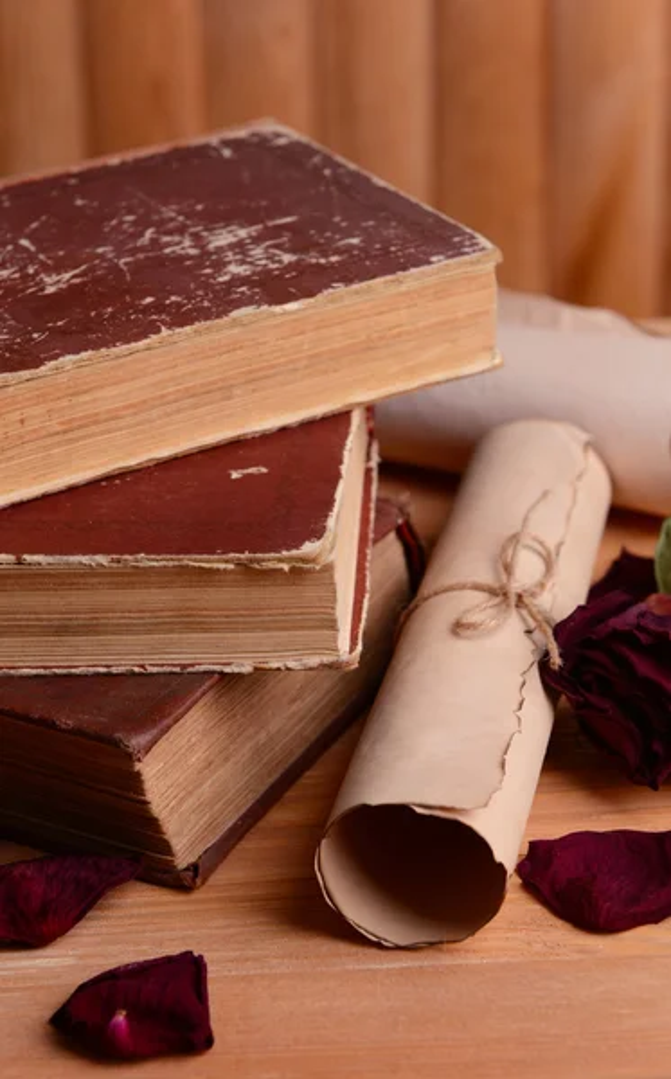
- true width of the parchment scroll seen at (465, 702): 4.5 centimeters
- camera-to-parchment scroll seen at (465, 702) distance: 66.8 centimeters
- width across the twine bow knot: 4.6 centimeters
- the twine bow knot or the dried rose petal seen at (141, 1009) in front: the dried rose petal
